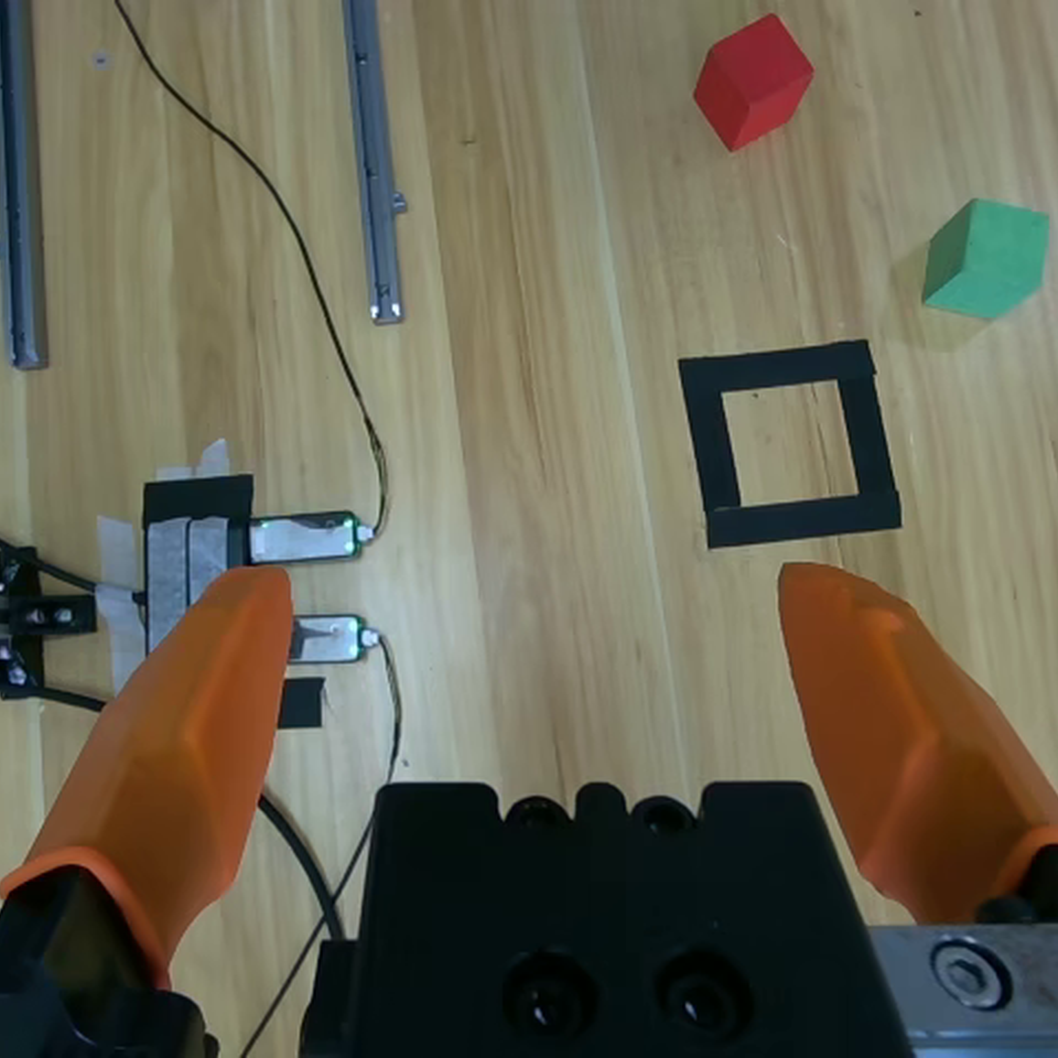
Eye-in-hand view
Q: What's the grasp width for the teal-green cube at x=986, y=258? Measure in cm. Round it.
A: The physical width of the teal-green cube at x=986, y=258 comes out to 6 centimeters.
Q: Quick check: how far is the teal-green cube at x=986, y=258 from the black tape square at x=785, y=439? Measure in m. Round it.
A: The straight-line distance between the teal-green cube at x=986, y=258 and the black tape square at x=785, y=439 is 0.13 meters.
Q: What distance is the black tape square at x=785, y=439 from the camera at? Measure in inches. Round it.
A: In this image, the depth of the black tape square at x=785, y=439 is roughly 18 inches.
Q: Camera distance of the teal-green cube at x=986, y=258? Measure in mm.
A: The distance from the camera to the teal-green cube at x=986, y=258 is 422 millimeters.
